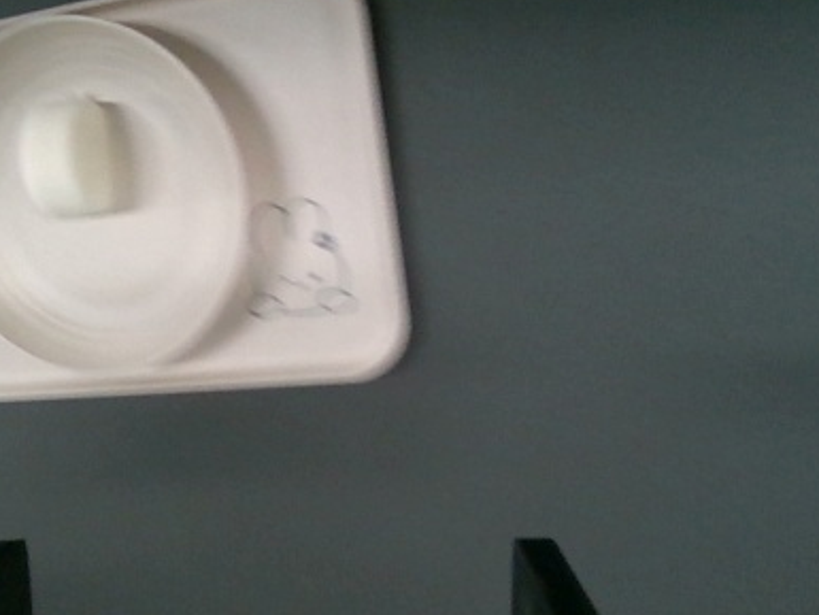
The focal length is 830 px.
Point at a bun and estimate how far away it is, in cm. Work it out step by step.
Location: (75, 160)
Opposite edges: (69, 101), (77, 216)
Size in the image = √((77 - 69)² + (216 - 101)²) = 115 px
Physical size ≈ 6.4 cm
Distance from the camera = focal length × physical size / size in the image = 830 × 6.4 / 115 = 46.2 cm
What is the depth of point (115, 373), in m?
0.489
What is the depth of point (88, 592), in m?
0.523
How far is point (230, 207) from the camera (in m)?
0.449
